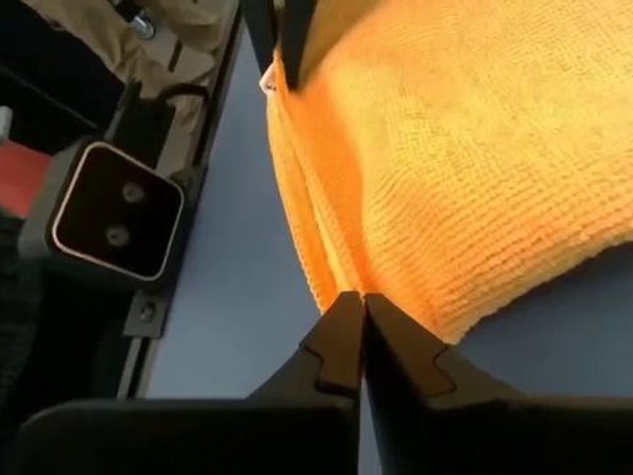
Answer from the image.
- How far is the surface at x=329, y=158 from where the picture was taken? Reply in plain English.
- From the look of it, the surface at x=329, y=158 is 14.8 cm from the camera.
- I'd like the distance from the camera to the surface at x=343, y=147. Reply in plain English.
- The z-distance from the camera to the surface at x=343, y=147 is 14.8 cm.
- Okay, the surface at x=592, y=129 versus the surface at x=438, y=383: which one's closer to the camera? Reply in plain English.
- Of the surface at x=592, y=129 and the surface at x=438, y=383, the lower depth value goes to the surface at x=438, y=383.
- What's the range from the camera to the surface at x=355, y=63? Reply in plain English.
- The z-distance from the camera to the surface at x=355, y=63 is 16.1 cm.
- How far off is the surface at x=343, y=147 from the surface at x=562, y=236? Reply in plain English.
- The direct distance between the surface at x=562, y=236 and the surface at x=343, y=147 works out to 7.6 cm.
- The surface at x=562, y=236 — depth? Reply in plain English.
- The surface at x=562, y=236 appears at a camera distance of 9.8 cm.
